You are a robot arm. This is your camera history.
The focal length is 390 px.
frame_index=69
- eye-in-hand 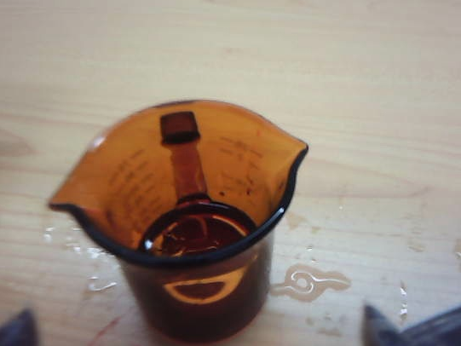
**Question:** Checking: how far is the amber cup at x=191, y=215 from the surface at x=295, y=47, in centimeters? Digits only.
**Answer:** 16.2

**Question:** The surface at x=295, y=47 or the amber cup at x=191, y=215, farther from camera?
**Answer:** surface at x=295, y=47

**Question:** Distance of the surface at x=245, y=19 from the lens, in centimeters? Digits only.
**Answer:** 29.2

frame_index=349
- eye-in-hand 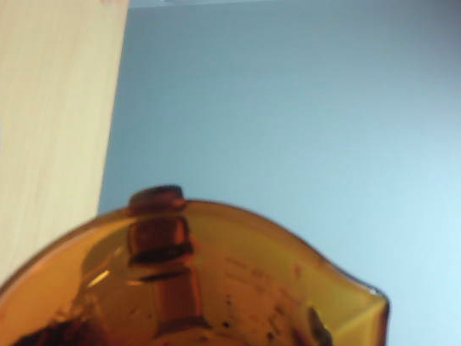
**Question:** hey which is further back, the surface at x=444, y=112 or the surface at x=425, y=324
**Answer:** surface at x=444, y=112

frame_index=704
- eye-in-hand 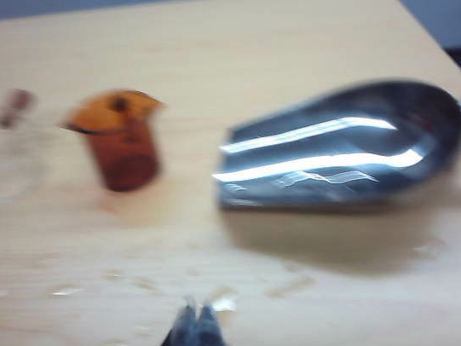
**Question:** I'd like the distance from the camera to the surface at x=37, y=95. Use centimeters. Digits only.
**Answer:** 44.7

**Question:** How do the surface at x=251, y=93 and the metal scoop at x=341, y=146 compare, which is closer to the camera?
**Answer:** metal scoop at x=341, y=146

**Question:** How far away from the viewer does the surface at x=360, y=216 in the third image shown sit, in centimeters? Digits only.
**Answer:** 26.0

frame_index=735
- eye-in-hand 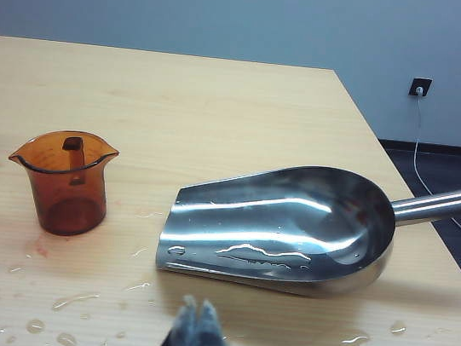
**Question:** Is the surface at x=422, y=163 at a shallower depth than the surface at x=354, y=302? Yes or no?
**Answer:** No

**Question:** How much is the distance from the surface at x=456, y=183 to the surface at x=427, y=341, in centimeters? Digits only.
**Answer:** 194.6

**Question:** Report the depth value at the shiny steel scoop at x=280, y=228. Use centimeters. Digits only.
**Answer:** 30.1

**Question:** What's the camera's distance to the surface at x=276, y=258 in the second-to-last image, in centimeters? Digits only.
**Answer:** 24.3

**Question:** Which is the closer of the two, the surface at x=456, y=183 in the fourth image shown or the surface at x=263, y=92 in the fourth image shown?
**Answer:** surface at x=263, y=92 in the fourth image shown

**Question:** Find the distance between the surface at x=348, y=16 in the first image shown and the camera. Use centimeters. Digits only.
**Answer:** 29.2

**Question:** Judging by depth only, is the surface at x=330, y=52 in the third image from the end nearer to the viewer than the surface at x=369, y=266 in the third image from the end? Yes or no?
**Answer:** No

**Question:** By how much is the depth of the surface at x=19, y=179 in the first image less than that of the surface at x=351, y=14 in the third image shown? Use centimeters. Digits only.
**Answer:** 34.0

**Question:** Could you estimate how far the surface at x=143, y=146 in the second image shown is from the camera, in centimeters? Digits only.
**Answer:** 202.5

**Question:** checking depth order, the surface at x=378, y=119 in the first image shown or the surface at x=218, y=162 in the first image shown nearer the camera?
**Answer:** surface at x=218, y=162 in the first image shown

